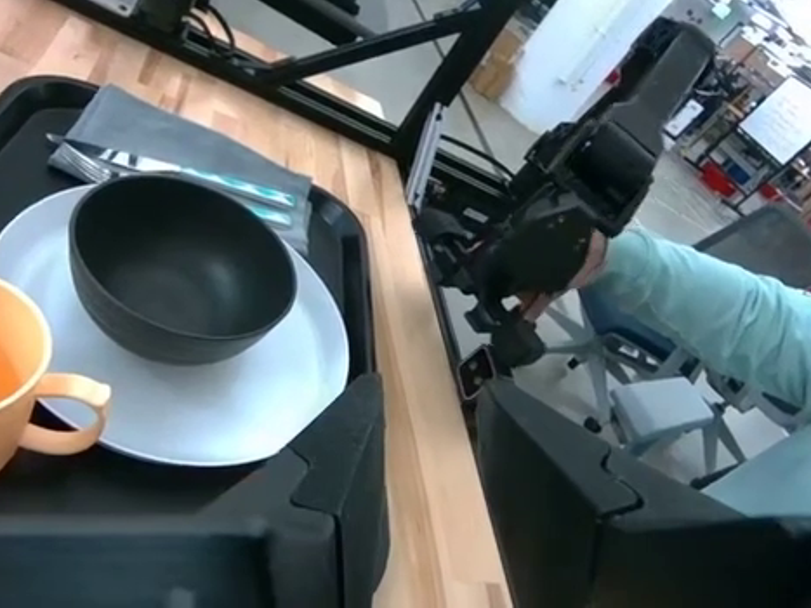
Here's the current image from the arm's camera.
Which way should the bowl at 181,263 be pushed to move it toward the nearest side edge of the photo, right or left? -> left
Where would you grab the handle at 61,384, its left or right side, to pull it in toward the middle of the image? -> right
